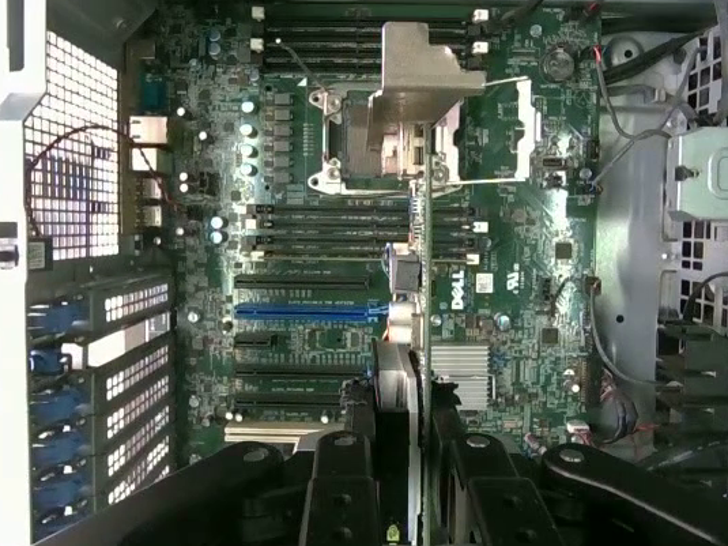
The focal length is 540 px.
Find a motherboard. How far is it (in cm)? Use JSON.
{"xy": [295, 225], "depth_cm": 35.6}
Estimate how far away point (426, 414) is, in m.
0.134
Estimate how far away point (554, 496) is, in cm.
9.7
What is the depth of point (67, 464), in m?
0.255
